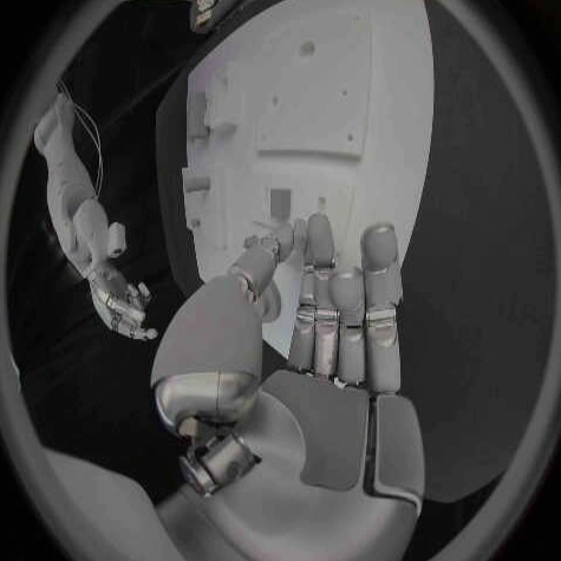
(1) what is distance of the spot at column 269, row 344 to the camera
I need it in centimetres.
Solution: It's about 25.8cm away.
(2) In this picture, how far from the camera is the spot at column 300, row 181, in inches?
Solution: Close to 5.3in.
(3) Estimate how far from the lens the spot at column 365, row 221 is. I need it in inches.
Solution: 4.7in from the camera.
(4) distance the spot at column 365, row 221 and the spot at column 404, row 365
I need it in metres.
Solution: Roughly 0.131m.
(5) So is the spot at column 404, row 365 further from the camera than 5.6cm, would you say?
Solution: yes
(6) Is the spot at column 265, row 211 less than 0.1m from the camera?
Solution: no
